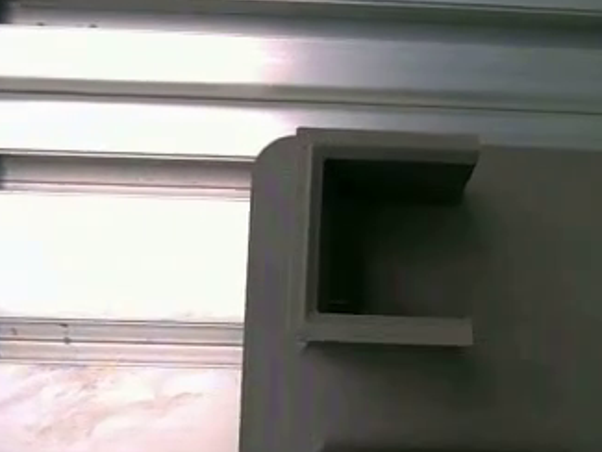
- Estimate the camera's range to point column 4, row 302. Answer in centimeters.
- That's 18.5 cm.
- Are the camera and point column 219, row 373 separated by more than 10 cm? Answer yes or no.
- Yes
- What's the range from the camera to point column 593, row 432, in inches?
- Depth: 6.3 in.
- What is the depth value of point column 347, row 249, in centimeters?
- It's about 17.0 cm away.
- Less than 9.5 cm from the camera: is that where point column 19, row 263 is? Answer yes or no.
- No
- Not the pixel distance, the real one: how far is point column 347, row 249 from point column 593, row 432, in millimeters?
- Around 71 mm.
